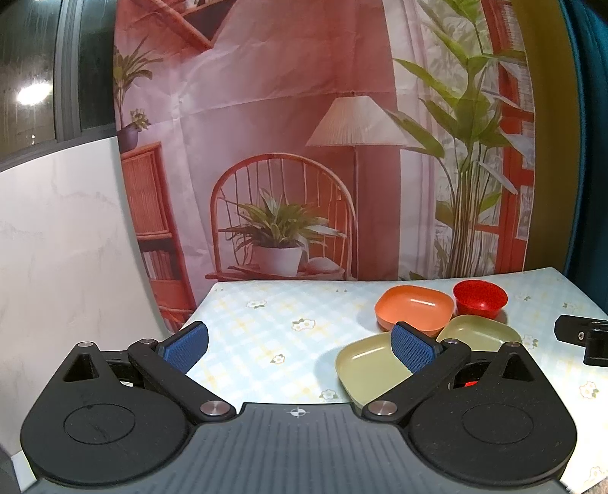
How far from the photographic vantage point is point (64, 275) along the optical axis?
722 mm

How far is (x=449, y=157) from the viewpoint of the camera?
1.915 feet

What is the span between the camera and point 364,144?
625 millimetres

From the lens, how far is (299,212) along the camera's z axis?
0.731 meters

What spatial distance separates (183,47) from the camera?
0.599 meters

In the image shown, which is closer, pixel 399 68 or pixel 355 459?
pixel 355 459

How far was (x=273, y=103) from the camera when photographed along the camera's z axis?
0.630m

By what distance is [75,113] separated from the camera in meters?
0.733

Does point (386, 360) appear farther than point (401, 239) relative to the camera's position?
No

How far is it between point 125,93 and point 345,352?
37.36 inches

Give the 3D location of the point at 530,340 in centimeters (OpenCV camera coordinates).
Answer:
(43.4, 16.1, 38.0)

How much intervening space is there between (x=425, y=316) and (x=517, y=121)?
1.780 ft

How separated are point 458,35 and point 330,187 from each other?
542 mm

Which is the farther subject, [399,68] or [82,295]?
[82,295]

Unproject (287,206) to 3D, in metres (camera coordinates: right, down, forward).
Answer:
(-0.030, -0.123, 0.731)

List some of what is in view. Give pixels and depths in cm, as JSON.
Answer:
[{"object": "printed backdrop", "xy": [304, 133], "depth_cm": 64.6}, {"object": "table", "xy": [266, 315], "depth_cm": 59.1}]

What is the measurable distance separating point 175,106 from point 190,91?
0.066 m

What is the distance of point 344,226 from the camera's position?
0.720 m
